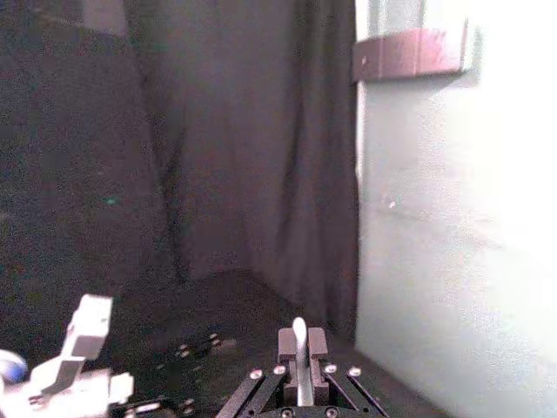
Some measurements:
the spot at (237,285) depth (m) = 0.851
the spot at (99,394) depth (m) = 0.362
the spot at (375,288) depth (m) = 0.943
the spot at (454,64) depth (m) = 0.624
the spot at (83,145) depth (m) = 0.669
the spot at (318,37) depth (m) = 0.795
